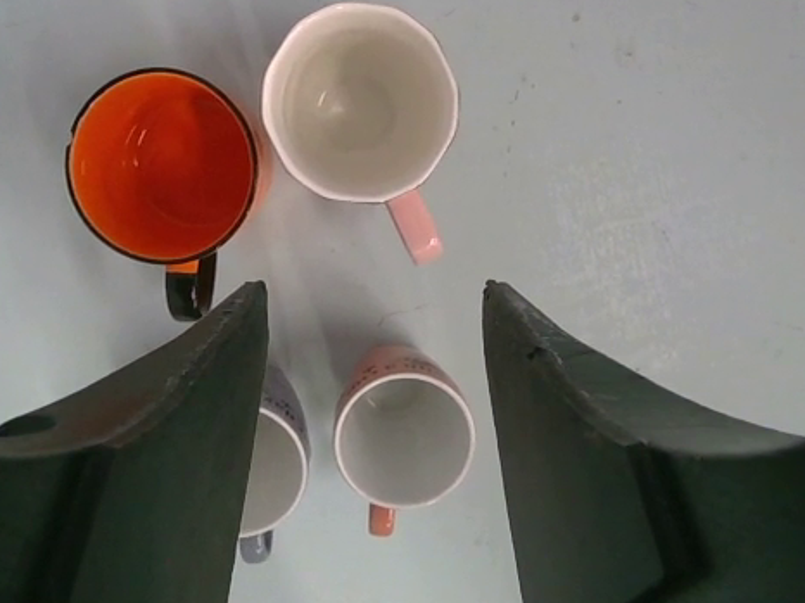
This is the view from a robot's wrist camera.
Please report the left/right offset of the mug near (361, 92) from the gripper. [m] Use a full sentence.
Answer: The lateral offset of the mug near (361, 92) from the gripper fingertips is 0.010 m left.
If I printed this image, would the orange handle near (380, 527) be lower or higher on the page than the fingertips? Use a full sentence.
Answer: In the image, the orange handle near (380, 527) appears lower than the fingertips.
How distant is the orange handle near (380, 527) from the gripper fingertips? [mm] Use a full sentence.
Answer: The distance separating the orange handle near (380, 527) from the fingertips is 241 mm.
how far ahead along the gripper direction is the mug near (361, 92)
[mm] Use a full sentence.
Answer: The forward distance from the fingertips along the tool axis to the mug near (361, 92) is 218 mm.
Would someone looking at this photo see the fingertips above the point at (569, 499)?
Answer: Yes.
